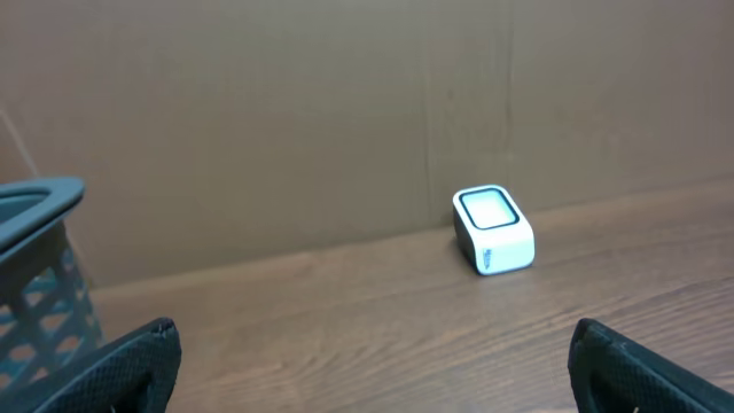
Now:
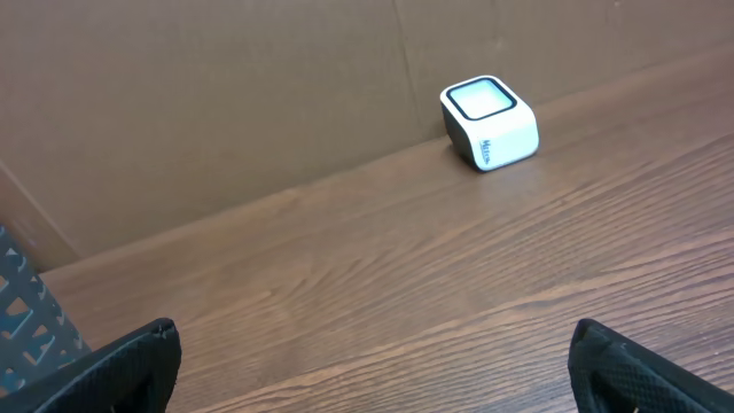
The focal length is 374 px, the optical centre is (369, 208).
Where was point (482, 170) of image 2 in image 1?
[481, 274]
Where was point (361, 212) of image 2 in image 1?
[370, 295]
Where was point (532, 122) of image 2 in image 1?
[530, 238]
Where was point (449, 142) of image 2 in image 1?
[454, 235]
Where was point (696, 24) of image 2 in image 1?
[680, 164]
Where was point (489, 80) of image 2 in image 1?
[497, 191]
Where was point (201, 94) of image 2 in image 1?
[241, 160]
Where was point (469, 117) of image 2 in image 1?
[476, 225]
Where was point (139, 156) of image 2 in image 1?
[173, 204]
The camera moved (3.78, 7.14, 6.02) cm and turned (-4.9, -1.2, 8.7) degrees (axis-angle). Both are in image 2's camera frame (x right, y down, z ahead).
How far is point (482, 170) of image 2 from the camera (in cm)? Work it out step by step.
In image 1: (481, 274)
Lens distortion: small
With the camera's turn undone = (481, 274) rotated by (4.9, 1.2, -8.7) degrees = (495, 224)
Parallax in y = 224 − 170 = 54 px
Pixels from centre = 224 − 208 = 16 px
Depth = (focal length × move down − pixels from centre × move ahead) ÷ parallax = (374 × 7.14 − 16 × 6.02) ÷ 54 = (2670.36 − 96.32) ÷ 54 = 2574.04 ÷ 54 = 47.7 cm
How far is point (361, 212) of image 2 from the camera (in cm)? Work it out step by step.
In image 1: (370, 295)
Lens distortion: small
With the camera's turn undone = (370, 295) rotated by (4.9, 1.2, -8.7) degrees = (388, 260)
Parallax in y = 260 − 212 = 48 px
Pixels from centre = 260 − 208 = 52 px
Depth = (focal length × move down − pixels from centre × move ahead) ÷ parallax = (374 × 7.14 − 52 × 6.02) ÷ 48 = (2670.36 − 313.04) ÷ 48 = 2357.32 ÷ 48 = 49.1 cm
